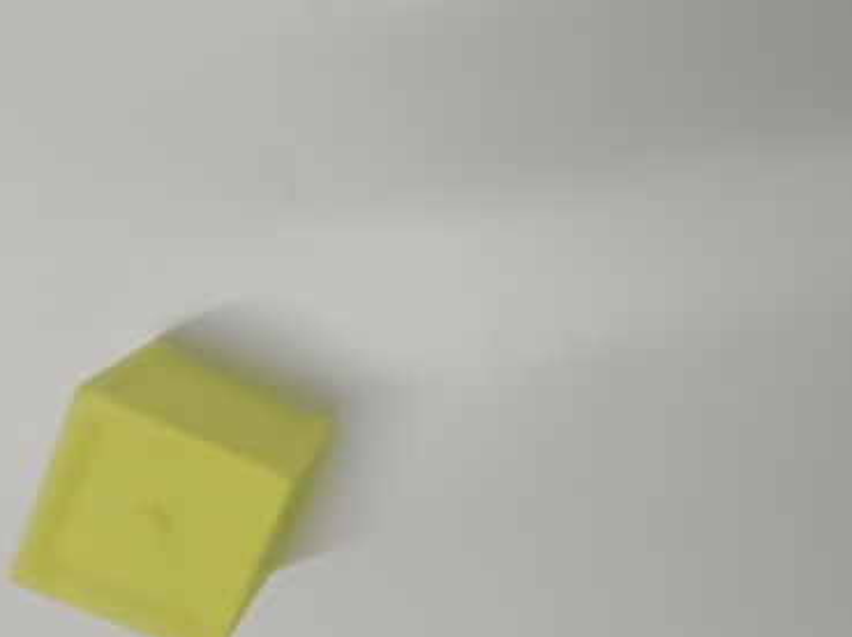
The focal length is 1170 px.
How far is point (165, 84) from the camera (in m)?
0.305
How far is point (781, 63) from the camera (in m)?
0.305
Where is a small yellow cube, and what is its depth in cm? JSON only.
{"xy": [181, 478], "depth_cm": 28.0}
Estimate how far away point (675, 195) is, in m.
0.314
